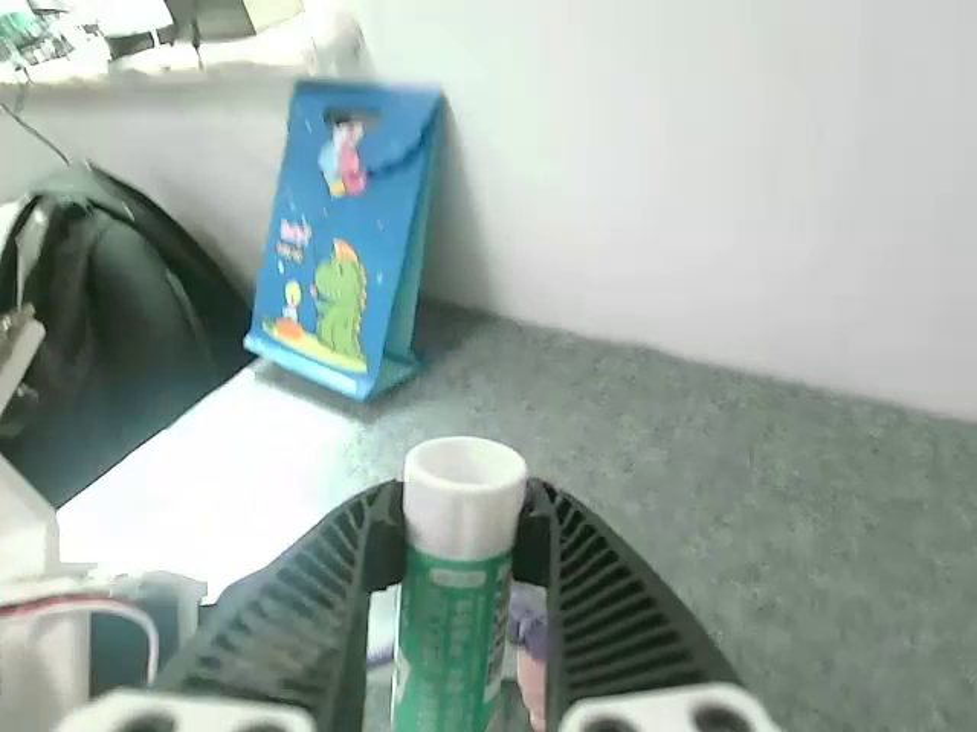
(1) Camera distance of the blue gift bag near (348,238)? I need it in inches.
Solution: 24.9 inches.
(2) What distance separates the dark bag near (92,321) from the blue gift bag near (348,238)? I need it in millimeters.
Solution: 421 millimeters.
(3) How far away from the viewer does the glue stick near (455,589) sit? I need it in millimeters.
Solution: 119 millimeters.
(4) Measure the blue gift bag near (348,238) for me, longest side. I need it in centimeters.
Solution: 27.8 centimeters.
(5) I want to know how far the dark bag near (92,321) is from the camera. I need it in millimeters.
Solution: 843 millimeters.
